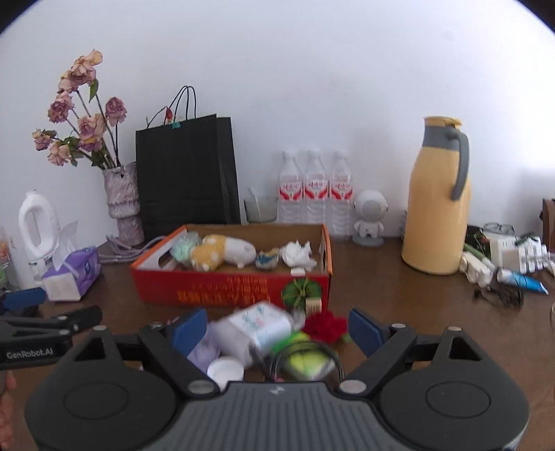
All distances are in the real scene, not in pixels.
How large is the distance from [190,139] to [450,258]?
62.1 cm

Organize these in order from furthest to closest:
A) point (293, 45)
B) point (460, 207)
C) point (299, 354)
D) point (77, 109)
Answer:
point (77, 109) > point (293, 45) > point (460, 207) > point (299, 354)

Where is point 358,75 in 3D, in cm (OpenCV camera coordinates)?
(20.1, -43.9, 51.9)

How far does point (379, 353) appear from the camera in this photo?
7.1 centimetres

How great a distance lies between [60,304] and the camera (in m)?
0.394

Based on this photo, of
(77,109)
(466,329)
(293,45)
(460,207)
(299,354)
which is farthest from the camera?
(77,109)

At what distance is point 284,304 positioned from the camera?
370 millimetres

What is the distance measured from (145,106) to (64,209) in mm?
570

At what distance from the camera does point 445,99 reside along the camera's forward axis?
0.497 meters

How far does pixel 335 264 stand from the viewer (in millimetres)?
528

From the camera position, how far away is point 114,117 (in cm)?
47.5

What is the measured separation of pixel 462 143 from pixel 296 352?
413 mm

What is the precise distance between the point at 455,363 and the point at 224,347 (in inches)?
11.03

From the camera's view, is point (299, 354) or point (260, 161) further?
point (260, 161)

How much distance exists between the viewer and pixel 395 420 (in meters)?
0.042

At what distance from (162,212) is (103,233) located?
1.257 feet

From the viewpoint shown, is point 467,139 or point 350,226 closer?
point 467,139

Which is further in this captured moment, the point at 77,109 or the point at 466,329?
the point at 77,109

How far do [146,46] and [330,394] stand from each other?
3.014ft

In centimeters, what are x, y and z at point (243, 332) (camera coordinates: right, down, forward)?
(-4.0, 9.5, 28.4)

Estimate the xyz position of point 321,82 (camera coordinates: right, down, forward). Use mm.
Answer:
(108, -419, 541)

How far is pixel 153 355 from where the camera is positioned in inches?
2.65

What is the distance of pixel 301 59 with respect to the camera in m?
0.523
